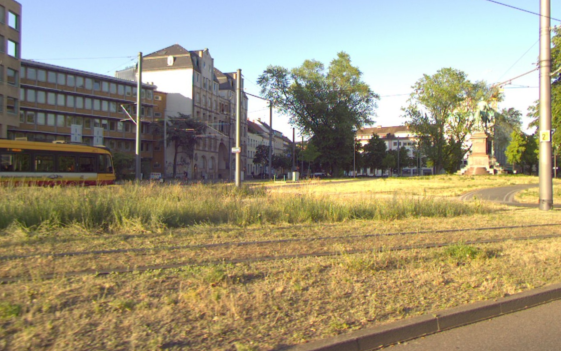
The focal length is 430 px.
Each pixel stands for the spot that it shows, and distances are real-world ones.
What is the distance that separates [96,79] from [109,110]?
17.3 feet

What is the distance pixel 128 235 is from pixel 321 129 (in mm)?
66425

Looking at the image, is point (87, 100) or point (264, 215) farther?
point (87, 100)

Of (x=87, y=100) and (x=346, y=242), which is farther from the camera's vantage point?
(x=87, y=100)

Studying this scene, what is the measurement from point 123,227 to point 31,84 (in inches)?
2405

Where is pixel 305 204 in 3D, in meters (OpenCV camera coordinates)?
(0.74, 0.87, 13.43)

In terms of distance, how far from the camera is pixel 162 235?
8.34 metres

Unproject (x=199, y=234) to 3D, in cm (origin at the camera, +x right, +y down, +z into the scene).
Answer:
(-164, 115, 855)

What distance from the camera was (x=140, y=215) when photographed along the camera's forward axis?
9.37 metres

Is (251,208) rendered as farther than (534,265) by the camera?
Yes

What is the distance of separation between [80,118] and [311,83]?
38944 millimetres

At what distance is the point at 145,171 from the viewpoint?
69298 millimetres

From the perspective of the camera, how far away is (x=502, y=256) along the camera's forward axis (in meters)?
7.21

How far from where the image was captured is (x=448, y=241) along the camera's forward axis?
8799mm

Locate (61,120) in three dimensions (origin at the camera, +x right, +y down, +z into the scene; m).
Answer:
(-33.60, -8.14, 62.64)

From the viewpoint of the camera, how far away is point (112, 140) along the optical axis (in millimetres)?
70104

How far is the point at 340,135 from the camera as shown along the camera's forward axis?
74242mm

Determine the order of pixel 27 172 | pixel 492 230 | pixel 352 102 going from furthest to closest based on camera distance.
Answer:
1. pixel 352 102
2. pixel 27 172
3. pixel 492 230

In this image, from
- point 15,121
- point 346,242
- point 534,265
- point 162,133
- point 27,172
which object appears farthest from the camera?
point 162,133

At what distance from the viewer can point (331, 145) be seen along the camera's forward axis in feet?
251

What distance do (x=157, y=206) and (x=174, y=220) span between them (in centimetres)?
50

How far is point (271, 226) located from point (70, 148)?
85.4 ft

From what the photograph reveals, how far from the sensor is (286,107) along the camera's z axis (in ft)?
235
